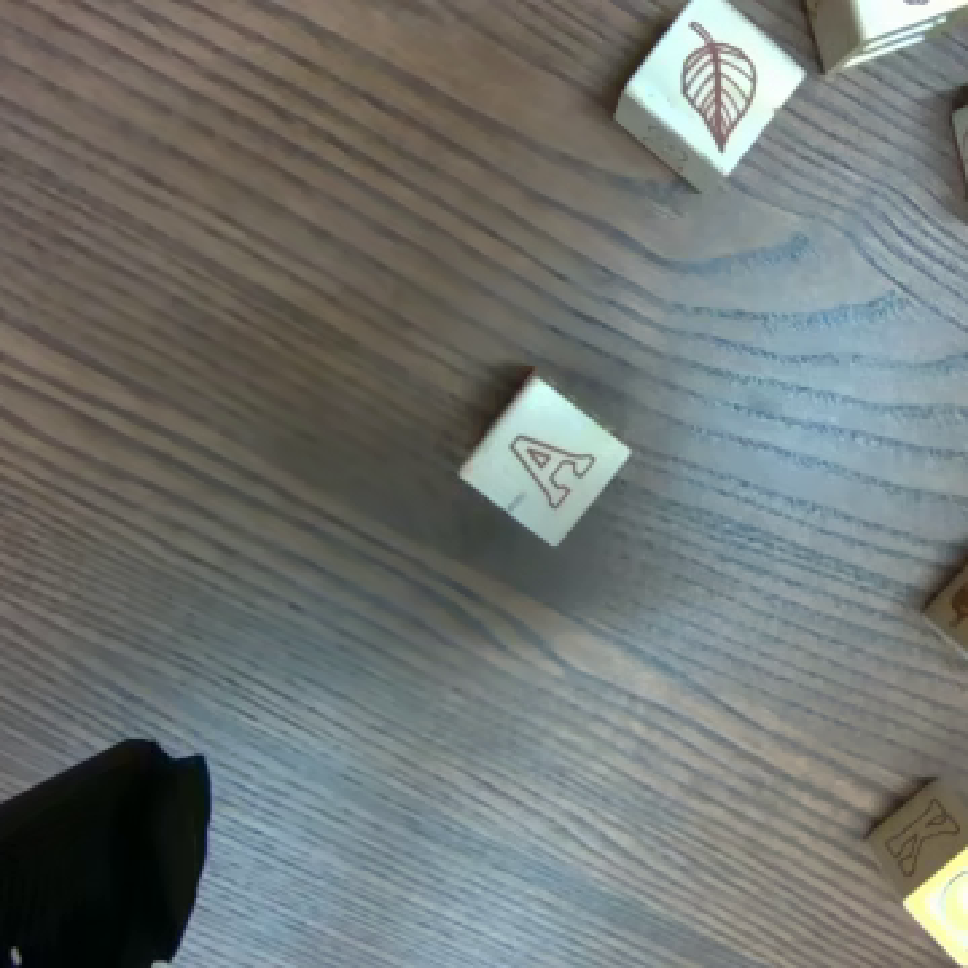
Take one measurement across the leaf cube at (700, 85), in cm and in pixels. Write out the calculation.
Actual span ≈ 3.0 cm
Edge pixels: (654, 50), (761, 132)
Apparent span = √((761 − 654)² + (132 − 50)²) = 135 px
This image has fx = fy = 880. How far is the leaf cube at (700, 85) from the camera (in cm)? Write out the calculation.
Distance from the camera = focal length × actual span ÷ apparent span = 880 × 3.0 ÷ 135 = 19.6 cm
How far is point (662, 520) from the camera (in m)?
0.24
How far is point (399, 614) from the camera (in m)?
0.24
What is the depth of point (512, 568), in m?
0.24
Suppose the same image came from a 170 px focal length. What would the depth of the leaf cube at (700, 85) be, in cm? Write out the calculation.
Distance from the camera = focal length × actual span ÷ apparent span = 170 × 3.0 ÷ 135 = 3.8 cm
